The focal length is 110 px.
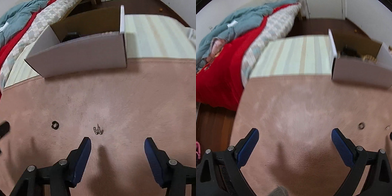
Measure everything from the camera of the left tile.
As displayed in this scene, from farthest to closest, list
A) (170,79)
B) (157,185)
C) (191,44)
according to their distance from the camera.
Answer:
1. (191,44)
2. (170,79)
3. (157,185)

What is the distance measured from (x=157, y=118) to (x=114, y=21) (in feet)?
0.721

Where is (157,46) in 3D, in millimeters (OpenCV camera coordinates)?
(115, -108, 193)

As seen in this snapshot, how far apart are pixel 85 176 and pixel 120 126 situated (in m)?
0.086

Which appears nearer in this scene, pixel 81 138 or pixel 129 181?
pixel 129 181

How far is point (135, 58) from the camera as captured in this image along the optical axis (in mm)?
192

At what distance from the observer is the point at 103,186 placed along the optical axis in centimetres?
11.8

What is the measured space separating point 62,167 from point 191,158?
0.153m

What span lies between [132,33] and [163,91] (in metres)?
0.165

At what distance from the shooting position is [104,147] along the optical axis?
14.1cm

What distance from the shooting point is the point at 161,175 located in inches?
2.18

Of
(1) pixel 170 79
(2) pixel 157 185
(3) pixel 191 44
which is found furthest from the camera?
(3) pixel 191 44

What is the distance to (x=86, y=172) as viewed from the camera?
13.3 centimetres

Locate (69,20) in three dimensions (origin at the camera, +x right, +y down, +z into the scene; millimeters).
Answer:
(-75, -182, 220)

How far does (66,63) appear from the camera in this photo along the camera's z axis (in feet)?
0.629

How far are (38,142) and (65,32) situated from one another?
0.835ft

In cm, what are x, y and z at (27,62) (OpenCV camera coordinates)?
(-14.0, -7.2, 18.7)

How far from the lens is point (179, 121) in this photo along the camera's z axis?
125 millimetres

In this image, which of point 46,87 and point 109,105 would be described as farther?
point 46,87

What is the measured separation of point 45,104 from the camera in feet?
0.676

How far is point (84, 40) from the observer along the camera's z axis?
143 mm

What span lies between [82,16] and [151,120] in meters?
0.252

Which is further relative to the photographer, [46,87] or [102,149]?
[46,87]
